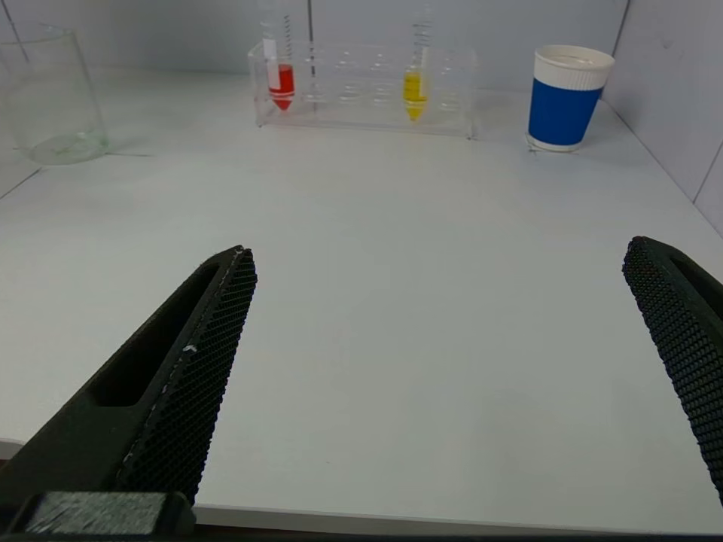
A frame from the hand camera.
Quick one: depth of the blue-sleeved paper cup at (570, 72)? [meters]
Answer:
0.459 meters
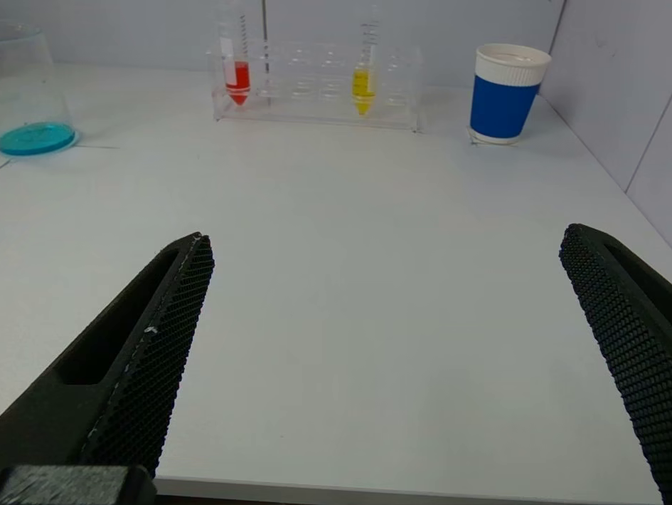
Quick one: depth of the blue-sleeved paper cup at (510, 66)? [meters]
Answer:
0.457 meters
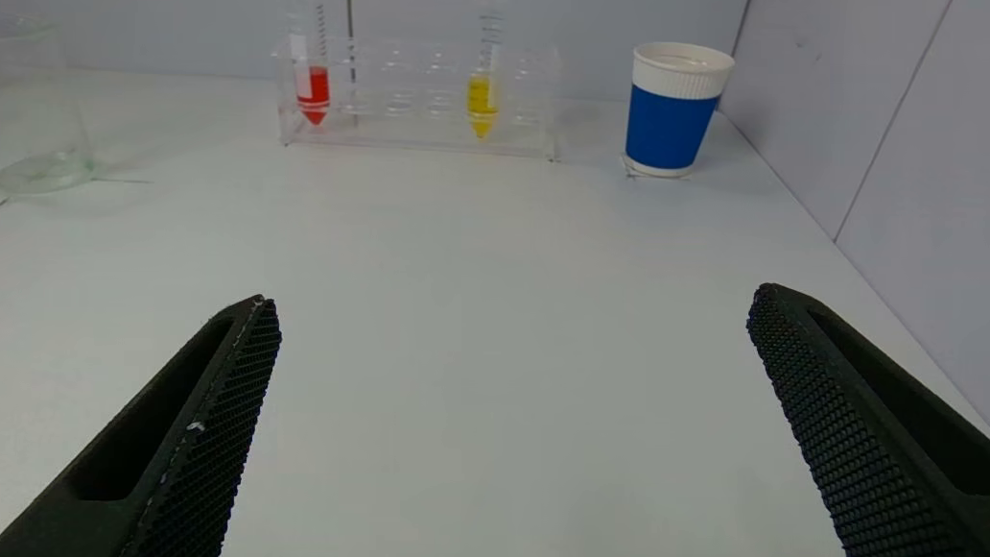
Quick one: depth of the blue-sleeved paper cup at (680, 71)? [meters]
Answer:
0.458 meters
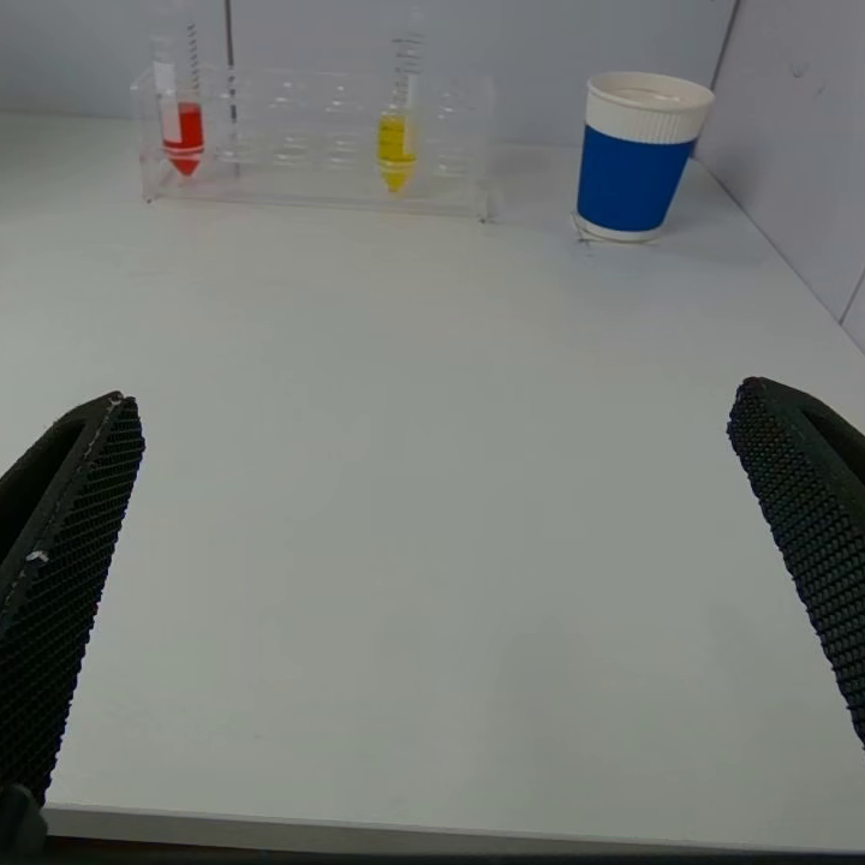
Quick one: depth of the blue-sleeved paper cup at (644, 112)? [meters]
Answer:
0.457 meters
